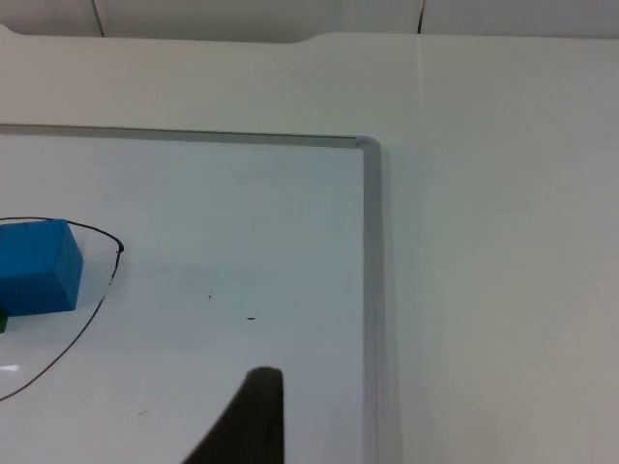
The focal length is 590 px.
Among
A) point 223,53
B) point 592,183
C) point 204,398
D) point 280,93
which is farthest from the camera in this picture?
point 223,53

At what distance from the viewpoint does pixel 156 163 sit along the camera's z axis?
0.557 m

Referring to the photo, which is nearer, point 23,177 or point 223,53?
point 23,177

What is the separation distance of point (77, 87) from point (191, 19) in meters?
0.169

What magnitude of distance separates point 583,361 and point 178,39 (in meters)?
0.591

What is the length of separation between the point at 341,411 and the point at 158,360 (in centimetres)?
13.5

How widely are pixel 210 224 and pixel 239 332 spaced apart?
0.370 ft

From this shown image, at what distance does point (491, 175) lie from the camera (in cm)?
55.1

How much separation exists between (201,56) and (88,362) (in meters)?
0.403

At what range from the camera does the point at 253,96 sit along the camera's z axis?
2.077 ft

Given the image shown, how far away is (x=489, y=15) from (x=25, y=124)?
0.526m

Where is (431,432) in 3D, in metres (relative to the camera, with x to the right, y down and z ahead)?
(0.081, 0.122, 0.391)

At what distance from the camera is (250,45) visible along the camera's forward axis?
27.52 inches

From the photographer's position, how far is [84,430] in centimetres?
39.0

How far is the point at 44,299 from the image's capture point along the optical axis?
0.429 meters

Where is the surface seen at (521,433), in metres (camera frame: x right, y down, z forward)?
(0.140, 0.122, 0.391)

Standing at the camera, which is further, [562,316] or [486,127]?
[486,127]

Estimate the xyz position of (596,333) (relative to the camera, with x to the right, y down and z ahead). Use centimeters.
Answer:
(21.3, 6.4, 44.0)

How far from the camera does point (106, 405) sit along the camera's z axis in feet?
1.315

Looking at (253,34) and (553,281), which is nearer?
(553,281)

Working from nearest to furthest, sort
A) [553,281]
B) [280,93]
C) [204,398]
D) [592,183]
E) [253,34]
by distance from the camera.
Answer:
1. [204,398]
2. [553,281]
3. [592,183]
4. [280,93]
5. [253,34]

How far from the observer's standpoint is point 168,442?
0.385m

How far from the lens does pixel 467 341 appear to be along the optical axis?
1.425ft
